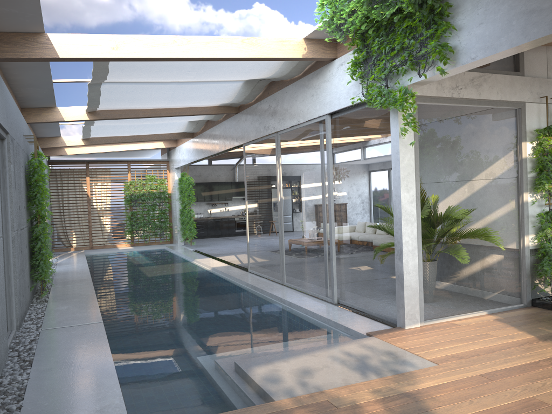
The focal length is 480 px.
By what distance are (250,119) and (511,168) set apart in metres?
5.19

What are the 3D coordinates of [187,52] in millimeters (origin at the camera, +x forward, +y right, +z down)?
(5725, -1062, -1849)

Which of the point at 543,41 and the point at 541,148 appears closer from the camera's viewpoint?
the point at 543,41

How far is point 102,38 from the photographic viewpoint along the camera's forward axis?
17.6ft

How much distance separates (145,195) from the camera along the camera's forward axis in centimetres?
1721

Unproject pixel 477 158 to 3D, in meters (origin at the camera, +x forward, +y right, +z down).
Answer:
(5.90, 2.49, -0.60)

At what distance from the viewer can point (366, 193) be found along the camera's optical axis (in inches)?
243

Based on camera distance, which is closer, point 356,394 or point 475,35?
point 356,394

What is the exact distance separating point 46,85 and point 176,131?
5959mm

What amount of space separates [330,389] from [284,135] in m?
5.18

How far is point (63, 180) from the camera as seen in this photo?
647 inches

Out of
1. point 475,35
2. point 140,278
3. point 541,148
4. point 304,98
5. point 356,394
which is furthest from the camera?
point 140,278

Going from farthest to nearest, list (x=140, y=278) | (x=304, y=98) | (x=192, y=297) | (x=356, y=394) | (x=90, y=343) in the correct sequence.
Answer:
(x=140, y=278), (x=192, y=297), (x=304, y=98), (x=90, y=343), (x=356, y=394)

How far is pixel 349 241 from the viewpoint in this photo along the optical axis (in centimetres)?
660

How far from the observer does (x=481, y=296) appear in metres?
5.94

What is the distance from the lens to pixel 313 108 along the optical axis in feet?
23.6

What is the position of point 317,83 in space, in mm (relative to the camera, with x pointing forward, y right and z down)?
(7035, 615, -1821)

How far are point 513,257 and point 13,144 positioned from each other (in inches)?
263

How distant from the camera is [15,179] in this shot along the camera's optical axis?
636 cm

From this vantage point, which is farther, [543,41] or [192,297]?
[192,297]

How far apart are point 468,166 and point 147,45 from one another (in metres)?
4.09

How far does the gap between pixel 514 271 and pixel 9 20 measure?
21.2 ft

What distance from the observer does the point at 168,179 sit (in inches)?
701
